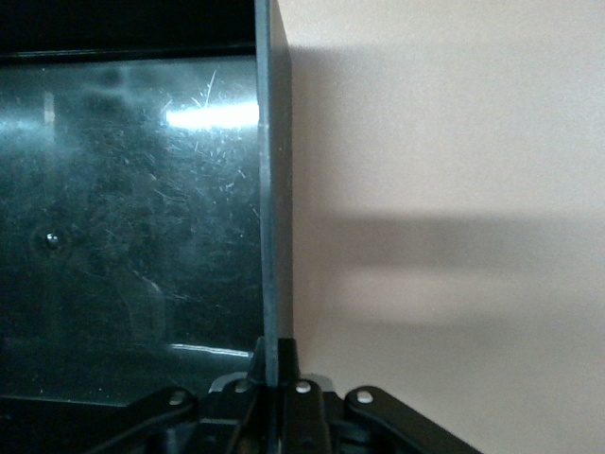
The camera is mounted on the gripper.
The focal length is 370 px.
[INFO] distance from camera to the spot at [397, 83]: 20 cm
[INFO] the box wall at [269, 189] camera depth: 11 cm
